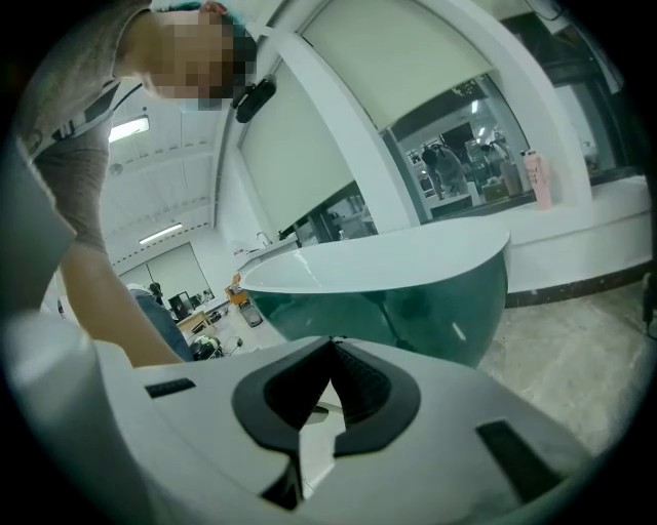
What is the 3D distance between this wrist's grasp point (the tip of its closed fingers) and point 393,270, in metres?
0.795

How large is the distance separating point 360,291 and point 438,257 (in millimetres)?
519

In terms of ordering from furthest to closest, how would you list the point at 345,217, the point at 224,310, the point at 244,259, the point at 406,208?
the point at 224,310 > the point at 345,217 > the point at 244,259 > the point at 406,208

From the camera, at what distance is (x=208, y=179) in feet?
8.827

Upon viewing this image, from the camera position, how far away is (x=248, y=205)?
2000mm

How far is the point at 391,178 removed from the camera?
714 mm

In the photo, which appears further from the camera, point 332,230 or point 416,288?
point 332,230

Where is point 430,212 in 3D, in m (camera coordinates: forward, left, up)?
(0.954, -0.722, 0.332)

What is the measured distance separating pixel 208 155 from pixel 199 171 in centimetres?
79.1

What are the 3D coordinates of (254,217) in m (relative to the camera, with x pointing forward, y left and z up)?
(2.031, 1.049, 0.594)

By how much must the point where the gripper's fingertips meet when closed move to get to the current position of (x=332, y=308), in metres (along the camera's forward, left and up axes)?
(0.284, -0.017, -0.072)

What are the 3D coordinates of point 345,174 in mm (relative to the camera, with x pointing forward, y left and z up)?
(1046, -125, 622)

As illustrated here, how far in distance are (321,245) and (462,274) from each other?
1.002m

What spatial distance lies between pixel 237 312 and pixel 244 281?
2891mm

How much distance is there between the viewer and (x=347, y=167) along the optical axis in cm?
101.1

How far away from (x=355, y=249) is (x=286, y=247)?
0.717m

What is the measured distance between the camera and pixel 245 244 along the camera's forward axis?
276.7cm

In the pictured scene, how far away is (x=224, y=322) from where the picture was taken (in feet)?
8.695

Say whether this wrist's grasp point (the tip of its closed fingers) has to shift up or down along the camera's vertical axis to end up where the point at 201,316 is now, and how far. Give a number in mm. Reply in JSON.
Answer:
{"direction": "down", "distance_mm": 886}

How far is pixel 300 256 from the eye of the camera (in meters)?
1.212

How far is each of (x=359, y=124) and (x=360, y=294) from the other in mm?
892

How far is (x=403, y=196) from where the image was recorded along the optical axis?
77.6 cm

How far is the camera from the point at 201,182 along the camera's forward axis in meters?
2.603

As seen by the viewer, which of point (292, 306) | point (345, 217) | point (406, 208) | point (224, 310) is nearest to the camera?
point (292, 306)

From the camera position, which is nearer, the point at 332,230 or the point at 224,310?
the point at 332,230

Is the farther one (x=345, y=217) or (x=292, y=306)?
(x=345, y=217)

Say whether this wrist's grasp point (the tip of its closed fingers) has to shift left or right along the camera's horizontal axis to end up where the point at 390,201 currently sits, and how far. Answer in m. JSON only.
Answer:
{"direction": "right", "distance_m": 0.341}
